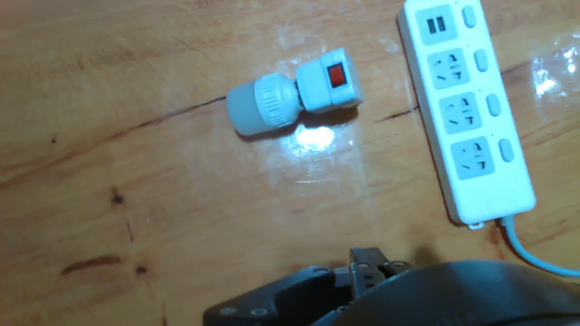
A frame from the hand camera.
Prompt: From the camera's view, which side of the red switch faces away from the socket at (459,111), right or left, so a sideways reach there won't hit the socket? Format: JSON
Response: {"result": "left"}

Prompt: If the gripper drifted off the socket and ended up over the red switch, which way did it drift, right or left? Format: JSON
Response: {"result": "left"}

